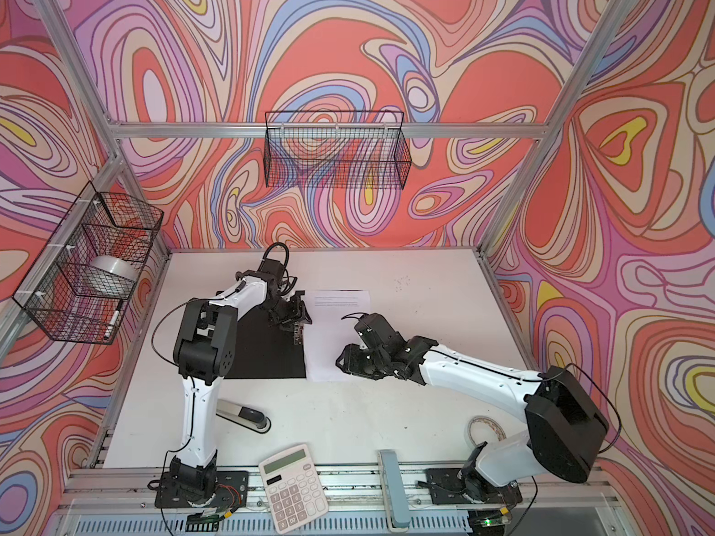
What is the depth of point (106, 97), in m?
0.86
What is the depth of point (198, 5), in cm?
73.8
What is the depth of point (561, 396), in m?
0.49
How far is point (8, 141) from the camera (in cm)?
62.3
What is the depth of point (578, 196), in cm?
83.5
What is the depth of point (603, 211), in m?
0.77
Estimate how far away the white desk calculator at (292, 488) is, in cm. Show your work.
Edges: (266, 497), (318, 480)
True size ≈ 11.7 cm
Size in pixels = √((318 - 266)² + (497 - 480)²) = 55 px
Focal length ≈ 330 px
Depth = focal length · true size / size in pixels = 330 · 11.7 / 55 = 70.2 cm
